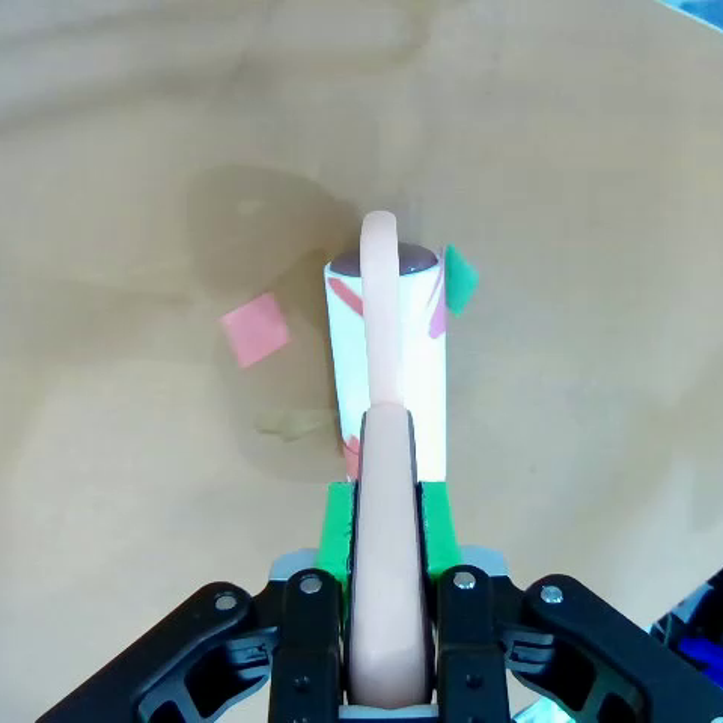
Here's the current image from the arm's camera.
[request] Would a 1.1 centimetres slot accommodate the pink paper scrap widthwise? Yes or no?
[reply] no
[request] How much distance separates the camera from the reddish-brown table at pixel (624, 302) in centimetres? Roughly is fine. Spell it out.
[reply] thirty-one centimetres
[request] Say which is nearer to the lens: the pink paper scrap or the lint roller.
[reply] the lint roller
